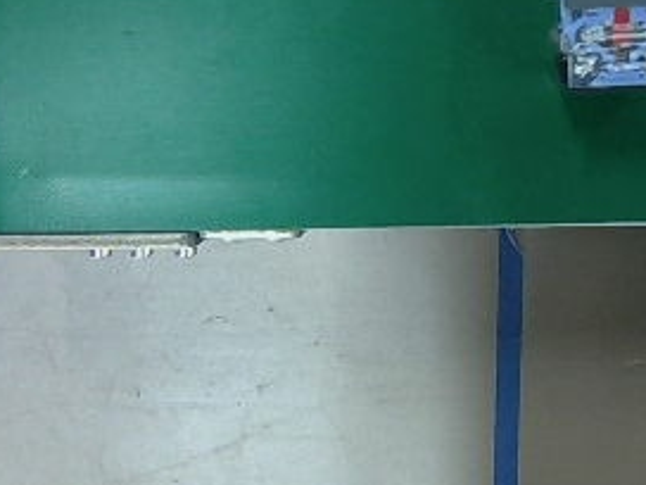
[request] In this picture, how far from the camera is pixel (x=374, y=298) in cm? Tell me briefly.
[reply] 44.3 cm, roughly.
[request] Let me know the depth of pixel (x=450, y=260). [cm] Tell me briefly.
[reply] Looks like 43.7 cm.
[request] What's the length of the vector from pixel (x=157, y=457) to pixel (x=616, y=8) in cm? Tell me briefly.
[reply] Roughly 26.1 cm in a straight line.
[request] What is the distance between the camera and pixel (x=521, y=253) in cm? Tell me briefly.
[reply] 43.3 cm.
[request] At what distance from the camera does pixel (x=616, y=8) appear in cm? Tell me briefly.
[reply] Close to 33.1 cm.
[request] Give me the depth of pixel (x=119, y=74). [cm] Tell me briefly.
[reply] Roughly 36.8 cm.
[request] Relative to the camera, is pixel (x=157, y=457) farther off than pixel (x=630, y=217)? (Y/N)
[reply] Y
